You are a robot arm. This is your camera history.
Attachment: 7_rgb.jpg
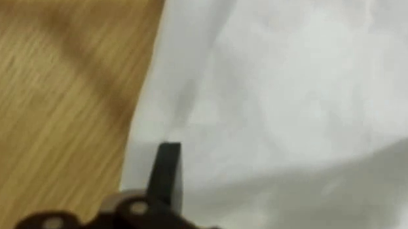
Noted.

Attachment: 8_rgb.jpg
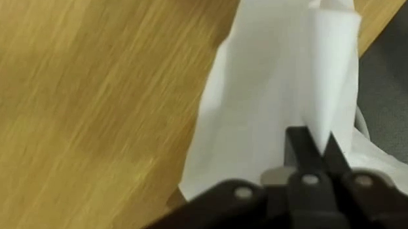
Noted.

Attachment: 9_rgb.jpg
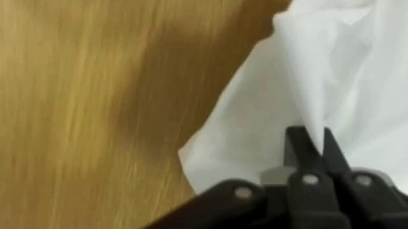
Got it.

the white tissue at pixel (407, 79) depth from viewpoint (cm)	17.5
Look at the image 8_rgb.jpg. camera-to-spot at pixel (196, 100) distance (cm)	30.8
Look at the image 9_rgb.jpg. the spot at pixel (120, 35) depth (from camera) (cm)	22.0
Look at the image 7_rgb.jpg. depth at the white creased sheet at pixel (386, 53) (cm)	17.6
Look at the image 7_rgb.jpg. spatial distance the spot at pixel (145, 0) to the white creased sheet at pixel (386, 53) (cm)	9.1
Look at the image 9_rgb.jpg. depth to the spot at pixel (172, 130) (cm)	24.6
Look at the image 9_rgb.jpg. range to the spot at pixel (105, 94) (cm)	22.9
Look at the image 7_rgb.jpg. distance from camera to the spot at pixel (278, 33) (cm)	17.3
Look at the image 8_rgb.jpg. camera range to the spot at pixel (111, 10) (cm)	26.3
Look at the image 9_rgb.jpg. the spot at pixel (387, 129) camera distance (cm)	17.6
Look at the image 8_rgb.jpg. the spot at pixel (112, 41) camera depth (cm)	27.3
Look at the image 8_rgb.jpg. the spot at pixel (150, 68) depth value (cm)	28.8
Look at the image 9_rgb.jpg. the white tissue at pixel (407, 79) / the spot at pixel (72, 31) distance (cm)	14.0
